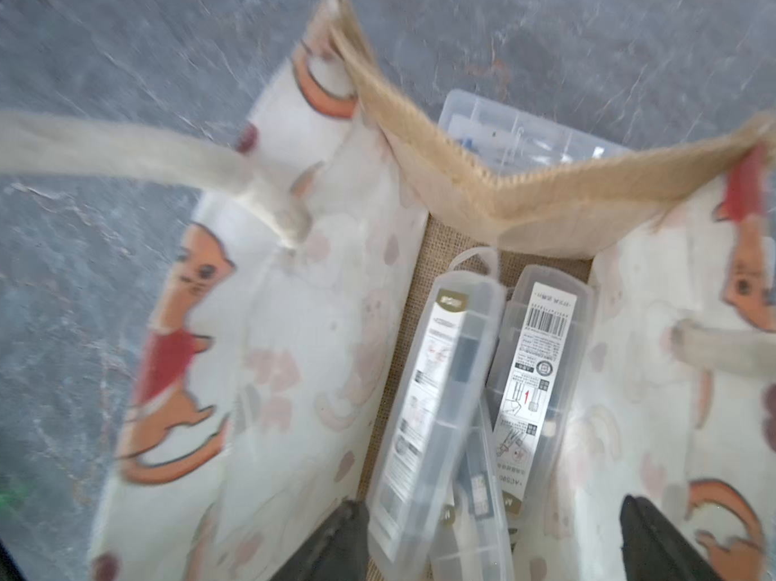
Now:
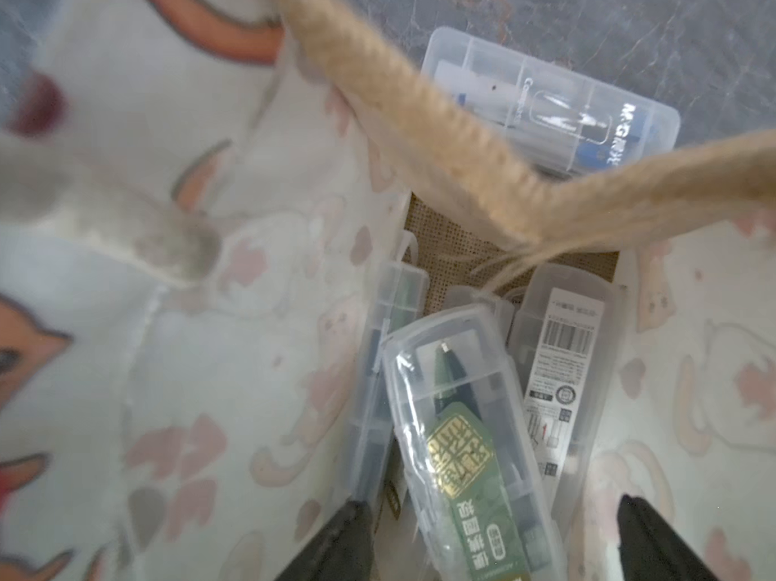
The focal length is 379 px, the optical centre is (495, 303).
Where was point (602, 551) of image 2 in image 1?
[571, 497]
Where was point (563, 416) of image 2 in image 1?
[542, 385]
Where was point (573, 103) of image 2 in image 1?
[555, 146]
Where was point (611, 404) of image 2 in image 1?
[583, 380]
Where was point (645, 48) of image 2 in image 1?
[615, 106]
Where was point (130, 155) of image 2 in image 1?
[278, 167]
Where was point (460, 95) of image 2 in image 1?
[468, 139]
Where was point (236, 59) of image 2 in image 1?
[335, 117]
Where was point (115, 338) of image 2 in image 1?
[250, 275]
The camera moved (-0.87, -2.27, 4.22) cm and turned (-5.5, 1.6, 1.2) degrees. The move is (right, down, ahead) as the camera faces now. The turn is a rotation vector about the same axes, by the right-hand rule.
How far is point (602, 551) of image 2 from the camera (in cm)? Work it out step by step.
Same point in image 1: (571, 497)
Lens distortion: small, but non-square pixels can throw off triangulation
Depth ≈ 15.0 cm
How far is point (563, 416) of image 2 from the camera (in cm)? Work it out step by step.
Same point in image 1: (542, 385)
Lens distortion: small
With the camera's turn undone = (542, 385) rotated by (5.5, -1.6, -1.2) degrees = (532, 347)
Shift in y = 347 − 416 = -69 px
Pixels from centre = 347 − 303 = 44 px
Depth = (focal length × move down − pixels from centre × move ahead) / shift = (379 × (-2.27) − 44 × 4.22) / (-69) = (-860.33 − 185.68) / (-69) = -1046.01 / (-69) = 15.2 cm
